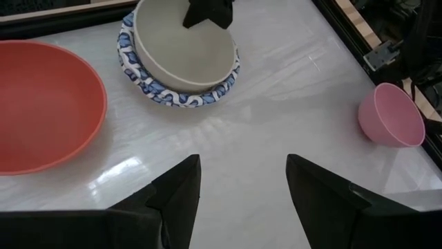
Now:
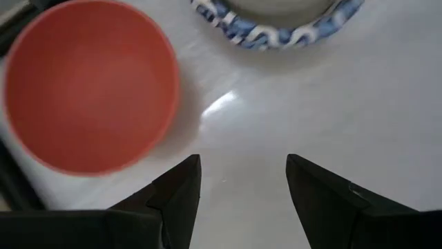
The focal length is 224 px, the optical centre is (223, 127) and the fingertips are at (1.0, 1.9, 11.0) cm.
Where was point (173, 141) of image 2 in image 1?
[79, 164]
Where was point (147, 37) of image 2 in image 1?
[84, 80]
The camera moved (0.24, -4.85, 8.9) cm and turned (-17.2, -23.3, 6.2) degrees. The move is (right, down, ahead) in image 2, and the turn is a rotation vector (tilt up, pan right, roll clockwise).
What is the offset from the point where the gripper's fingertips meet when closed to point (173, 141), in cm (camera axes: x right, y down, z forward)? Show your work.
Match in image 1: (79, 164)
Lens distortion: small
Corrected for the turn = (79, 164) rotated by (17.2, 23.3, -6.2) degrees = (187, 104)
Parallax in y = 104 − 141 = -37 px
Pixels from centre = 104 − 127 = -23 px
Depth = (focal length × move down − pixels from centre × move ahead) / parallax = (224 × (-4.85) − (-23) × 8.9) / (-37) = (-1086.4 − (-204.7)) / (-37) = -881.7 / (-37) = 23.8 cm
Right of the camera = (x − centre x) × depth / focal length = (173 − 223) × 23.8 / 224 = -5.3 cm
Down from the camera = (y − centre y) × depth / focal length = (141 − 127) × 23.8 / 224 = 1.5 cm
From the fingertips = (right, down, depth) − fingertips = (-5.3, 1.5, 23.8) − (1.0, 1.9, 11.0) = (-6.3, -0.4, 12.8) cm
If I closed now, would that point be between the fingertips? no
